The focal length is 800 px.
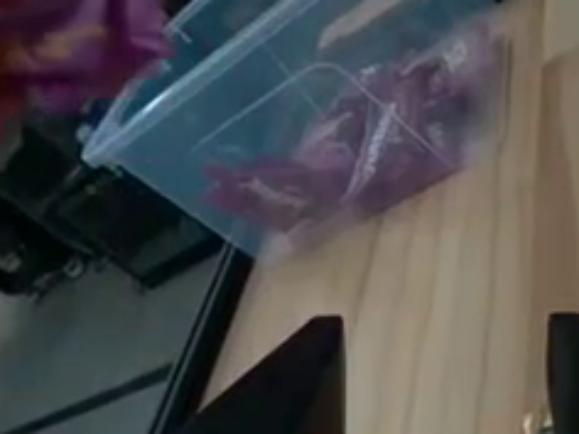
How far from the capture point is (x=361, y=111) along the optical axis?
0.462 meters

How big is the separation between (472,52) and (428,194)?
9.0 centimetres

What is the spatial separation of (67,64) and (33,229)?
4185 millimetres

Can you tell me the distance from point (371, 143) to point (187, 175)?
12.6 centimetres

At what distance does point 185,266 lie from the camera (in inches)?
126.98

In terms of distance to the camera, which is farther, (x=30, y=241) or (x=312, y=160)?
(x=30, y=241)

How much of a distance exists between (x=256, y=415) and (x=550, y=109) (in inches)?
16.07

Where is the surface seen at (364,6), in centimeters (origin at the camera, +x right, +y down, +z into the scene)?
(3.9, -10.9, 40.9)

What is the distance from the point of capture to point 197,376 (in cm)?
53.4

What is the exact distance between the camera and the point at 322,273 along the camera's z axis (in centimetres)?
51.6

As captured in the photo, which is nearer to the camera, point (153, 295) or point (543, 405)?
point (543, 405)

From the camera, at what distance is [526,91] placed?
476mm

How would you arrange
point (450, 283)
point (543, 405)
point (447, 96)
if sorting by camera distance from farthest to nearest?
point (447, 96), point (450, 283), point (543, 405)

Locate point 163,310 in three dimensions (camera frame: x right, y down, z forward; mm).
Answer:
(-476, 358, 3115)

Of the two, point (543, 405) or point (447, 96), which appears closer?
point (543, 405)

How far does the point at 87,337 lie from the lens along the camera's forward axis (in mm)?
3566

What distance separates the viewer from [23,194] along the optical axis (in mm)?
3989

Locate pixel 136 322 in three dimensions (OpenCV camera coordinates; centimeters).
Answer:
(-60.1, 42.0, 323.5)

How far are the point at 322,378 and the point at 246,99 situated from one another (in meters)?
0.395

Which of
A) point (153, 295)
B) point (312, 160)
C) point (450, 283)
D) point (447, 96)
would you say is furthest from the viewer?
point (153, 295)

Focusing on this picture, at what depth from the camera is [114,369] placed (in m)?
3.098

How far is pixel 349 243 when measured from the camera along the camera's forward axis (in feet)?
1.694

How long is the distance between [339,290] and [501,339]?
5.86 inches
